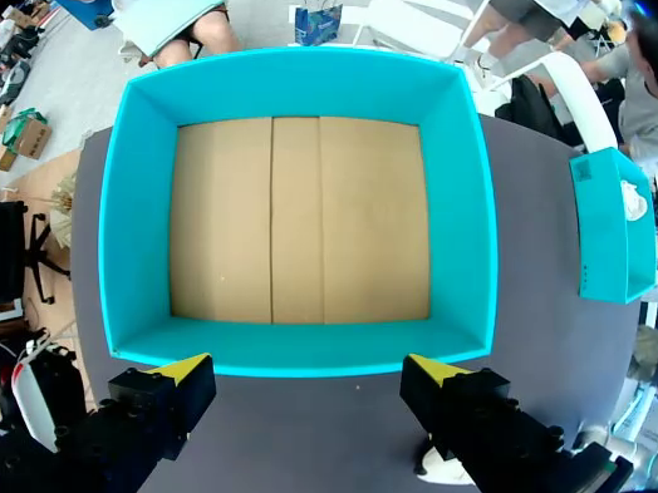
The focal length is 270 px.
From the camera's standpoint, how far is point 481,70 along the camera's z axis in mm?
1048

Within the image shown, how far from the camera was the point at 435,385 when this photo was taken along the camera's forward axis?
0.078 m

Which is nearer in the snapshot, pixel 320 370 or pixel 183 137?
pixel 320 370

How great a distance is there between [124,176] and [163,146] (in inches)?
3.89

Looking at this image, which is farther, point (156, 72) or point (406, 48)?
point (406, 48)

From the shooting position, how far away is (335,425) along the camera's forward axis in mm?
330

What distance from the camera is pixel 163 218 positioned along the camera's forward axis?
306 mm

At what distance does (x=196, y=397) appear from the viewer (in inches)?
3.15

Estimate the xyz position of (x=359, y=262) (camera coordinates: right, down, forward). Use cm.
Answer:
(3.9, 2.1, 33.6)

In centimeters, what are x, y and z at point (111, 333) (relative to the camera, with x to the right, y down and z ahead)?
(-20.6, 8.1, 18.0)

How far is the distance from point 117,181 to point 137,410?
24.8 cm

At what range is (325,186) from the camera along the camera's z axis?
0.336m

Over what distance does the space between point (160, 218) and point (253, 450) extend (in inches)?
14.89

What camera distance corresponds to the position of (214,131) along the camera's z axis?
32.7 cm

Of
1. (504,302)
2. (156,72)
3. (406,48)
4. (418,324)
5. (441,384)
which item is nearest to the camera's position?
(441,384)

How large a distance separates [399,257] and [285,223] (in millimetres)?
154

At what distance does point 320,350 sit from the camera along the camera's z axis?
236 millimetres

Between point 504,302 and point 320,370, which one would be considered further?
point 504,302

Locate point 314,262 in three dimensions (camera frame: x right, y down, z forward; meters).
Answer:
(-0.018, 0.020, 0.331)

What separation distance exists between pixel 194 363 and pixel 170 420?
2.9 centimetres

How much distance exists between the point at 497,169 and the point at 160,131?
512 millimetres

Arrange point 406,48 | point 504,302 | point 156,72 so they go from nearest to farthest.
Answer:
point 156,72 < point 504,302 < point 406,48

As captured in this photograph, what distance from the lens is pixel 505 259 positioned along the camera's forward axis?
1.185 ft
